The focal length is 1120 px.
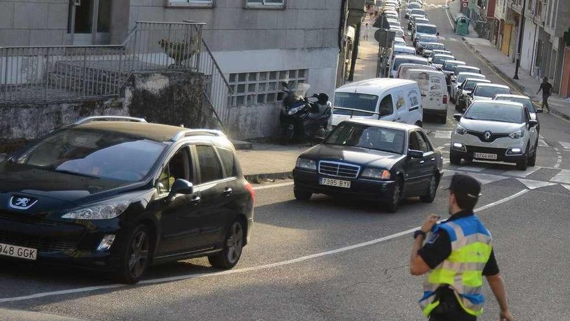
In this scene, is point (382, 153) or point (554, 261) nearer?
point (554, 261)

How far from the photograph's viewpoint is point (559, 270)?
13648 millimetres

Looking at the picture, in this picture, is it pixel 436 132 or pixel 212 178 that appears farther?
pixel 436 132

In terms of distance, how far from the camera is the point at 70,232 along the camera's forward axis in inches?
380

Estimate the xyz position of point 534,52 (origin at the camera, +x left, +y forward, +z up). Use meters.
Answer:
(-17.02, 76.31, 7.38)

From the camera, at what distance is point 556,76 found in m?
65.5

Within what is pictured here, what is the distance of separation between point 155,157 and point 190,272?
146cm

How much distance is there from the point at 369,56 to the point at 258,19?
160ft

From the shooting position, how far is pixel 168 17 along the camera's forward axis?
2341 centimetres

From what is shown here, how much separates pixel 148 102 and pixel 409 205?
5.10 m

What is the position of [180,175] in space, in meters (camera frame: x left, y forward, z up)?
(1.03, 11.07, -0.15)

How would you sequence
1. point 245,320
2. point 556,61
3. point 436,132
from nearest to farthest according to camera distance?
point 245,320 → point 436,132 → point 556,61

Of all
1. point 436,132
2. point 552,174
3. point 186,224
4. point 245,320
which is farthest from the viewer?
point 436,132

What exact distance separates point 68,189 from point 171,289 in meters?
1.32

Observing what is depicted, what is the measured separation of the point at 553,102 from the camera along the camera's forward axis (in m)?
59.3

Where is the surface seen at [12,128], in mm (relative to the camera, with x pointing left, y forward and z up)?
(4164, 17109, 495)

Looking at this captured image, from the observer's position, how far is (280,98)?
94.1ft

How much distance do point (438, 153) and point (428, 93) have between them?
20.6 m

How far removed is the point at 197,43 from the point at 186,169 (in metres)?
11.4

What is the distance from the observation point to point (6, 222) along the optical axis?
9617 millimetres

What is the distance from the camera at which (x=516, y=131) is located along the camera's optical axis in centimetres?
2697

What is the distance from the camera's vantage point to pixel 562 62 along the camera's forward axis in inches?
2557

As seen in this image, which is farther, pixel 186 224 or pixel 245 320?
pixel 186 224
